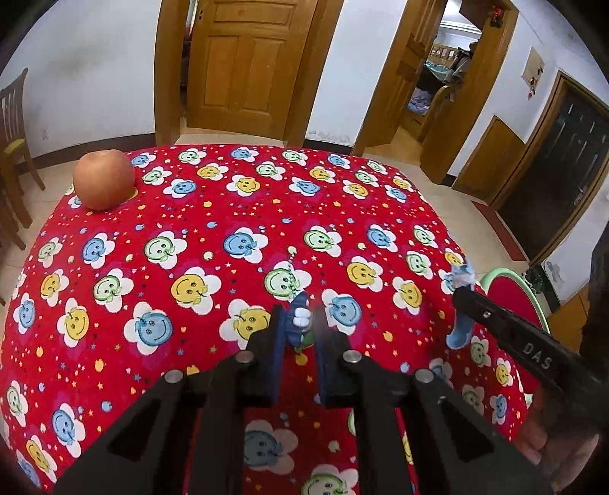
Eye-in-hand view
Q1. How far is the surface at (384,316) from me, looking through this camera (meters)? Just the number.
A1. 0.181

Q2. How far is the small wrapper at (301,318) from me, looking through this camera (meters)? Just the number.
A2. 0.116

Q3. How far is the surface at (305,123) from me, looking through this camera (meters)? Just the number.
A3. 1.307

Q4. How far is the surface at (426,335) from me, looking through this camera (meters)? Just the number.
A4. 0.176

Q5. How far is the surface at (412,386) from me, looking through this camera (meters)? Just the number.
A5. 0.060

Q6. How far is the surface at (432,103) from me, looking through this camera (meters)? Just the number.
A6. 2.253

